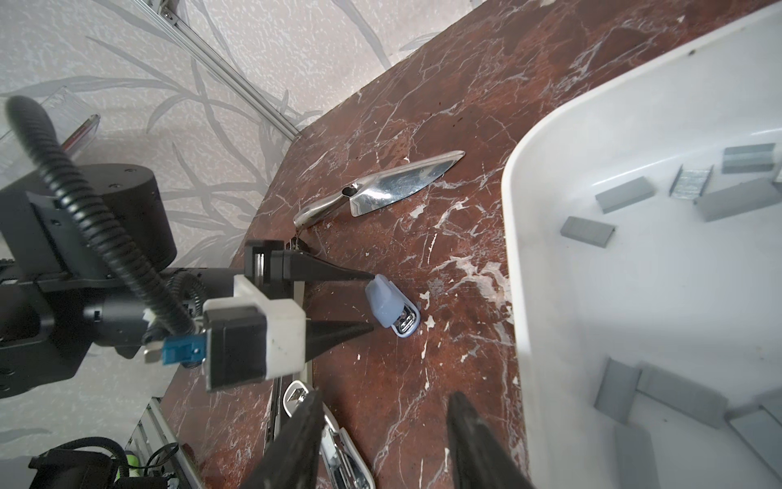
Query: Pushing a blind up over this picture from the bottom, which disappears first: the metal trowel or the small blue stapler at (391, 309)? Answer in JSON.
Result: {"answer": "the small blue stapler"}
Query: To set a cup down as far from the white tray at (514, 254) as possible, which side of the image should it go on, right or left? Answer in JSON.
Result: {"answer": "left"}
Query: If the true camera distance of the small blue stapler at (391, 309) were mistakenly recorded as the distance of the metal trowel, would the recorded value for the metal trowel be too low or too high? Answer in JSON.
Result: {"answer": "too low"}
